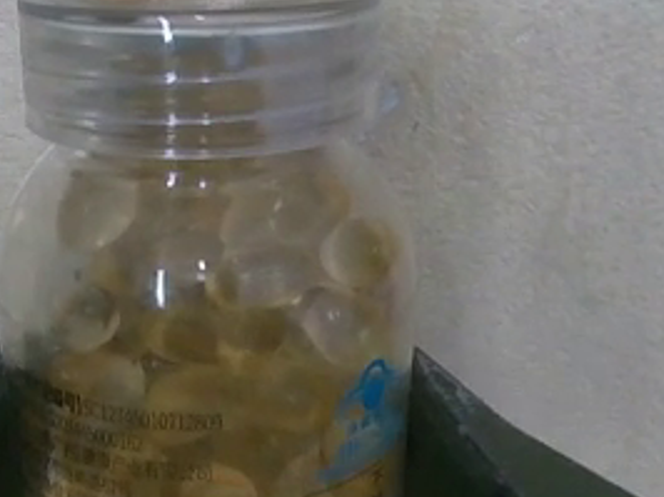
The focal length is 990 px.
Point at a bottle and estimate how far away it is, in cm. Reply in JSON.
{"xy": [208, 285], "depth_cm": 9.7}
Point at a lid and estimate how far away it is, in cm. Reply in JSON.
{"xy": [223, 61], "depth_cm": 9.3}
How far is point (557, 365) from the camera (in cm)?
15.4
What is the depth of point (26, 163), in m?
0.14
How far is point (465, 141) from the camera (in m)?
0.14
